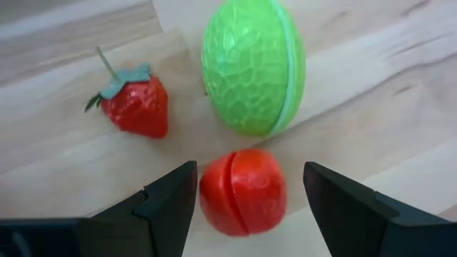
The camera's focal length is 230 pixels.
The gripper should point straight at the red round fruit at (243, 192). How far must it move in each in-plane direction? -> 0.4cm to the left; 0.5cm down
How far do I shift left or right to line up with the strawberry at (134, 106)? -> 5.4cm to the left
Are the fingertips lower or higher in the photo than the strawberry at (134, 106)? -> lower
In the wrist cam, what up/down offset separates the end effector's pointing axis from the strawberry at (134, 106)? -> 3.0cm up
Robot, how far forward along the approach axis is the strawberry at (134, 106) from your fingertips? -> 0.6cm
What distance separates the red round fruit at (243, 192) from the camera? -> 10.2cm
